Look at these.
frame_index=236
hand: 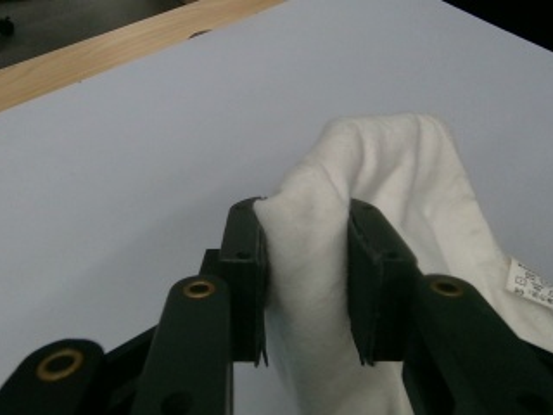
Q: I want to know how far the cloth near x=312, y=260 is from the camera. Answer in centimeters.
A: 9.1 cm
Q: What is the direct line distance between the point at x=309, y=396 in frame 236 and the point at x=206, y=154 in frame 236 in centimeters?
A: 21.0 cm
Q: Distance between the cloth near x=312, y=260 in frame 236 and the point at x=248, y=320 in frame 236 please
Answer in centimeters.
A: 2.3 cm
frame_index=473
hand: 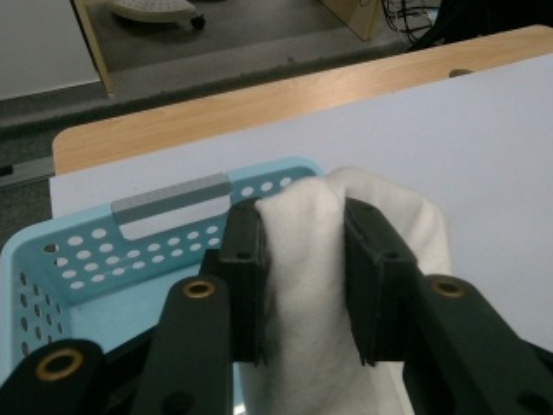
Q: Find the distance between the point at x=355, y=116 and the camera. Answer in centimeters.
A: 44.2 cm
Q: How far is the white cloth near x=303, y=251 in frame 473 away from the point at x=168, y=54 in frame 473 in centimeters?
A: 166.6 cm
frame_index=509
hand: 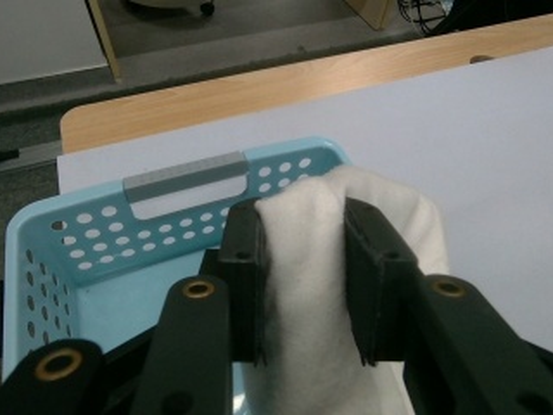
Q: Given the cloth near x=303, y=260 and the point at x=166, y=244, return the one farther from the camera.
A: the point at x=166, y=244
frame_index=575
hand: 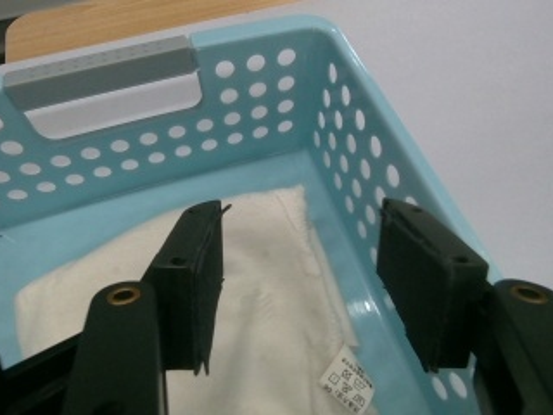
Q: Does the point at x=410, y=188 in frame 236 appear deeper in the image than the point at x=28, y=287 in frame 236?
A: nope
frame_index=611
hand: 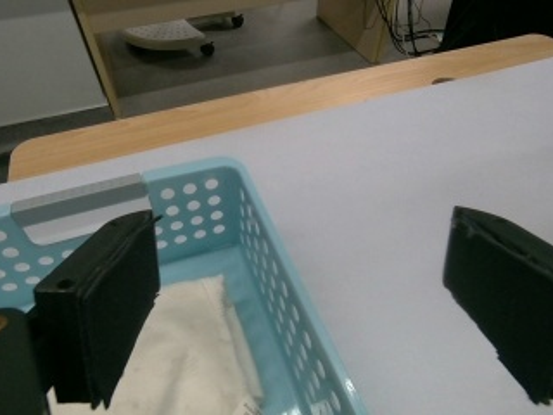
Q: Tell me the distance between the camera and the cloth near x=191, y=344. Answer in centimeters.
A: 21.7 cm
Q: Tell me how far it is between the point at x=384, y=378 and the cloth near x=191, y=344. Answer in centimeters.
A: 12.5 cm
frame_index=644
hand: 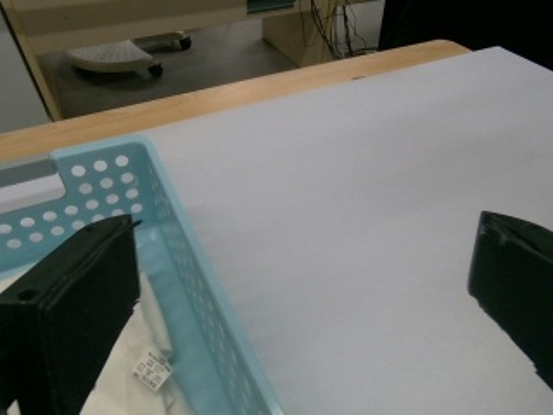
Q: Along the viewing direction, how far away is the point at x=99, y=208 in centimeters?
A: 28.4 cm
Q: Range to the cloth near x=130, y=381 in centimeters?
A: 20.4 cm
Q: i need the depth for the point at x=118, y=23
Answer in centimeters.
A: 125.5 cm
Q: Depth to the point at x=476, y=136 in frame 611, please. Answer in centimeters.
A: 40.9 cm
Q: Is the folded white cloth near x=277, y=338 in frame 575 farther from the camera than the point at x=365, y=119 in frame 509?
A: nope
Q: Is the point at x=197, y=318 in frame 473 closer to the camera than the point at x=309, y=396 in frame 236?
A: yep
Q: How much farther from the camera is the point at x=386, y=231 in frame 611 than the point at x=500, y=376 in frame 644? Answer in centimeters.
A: 7.8 cm
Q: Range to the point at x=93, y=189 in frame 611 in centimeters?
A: 23.2 cm
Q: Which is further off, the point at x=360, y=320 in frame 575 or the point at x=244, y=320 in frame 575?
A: the point at x=360, y=320 in frame 575
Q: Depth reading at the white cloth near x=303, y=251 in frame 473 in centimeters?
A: 9.3 cm
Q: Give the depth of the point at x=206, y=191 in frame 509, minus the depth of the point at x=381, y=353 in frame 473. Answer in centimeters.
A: 25.5 cm
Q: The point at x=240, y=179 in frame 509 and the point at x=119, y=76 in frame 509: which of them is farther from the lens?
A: the point at x=119, y=76 in frame 509
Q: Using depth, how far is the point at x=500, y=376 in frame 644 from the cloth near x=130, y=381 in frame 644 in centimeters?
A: 22.7 cm
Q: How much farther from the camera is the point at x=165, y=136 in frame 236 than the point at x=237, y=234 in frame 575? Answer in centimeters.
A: 12.6 cm
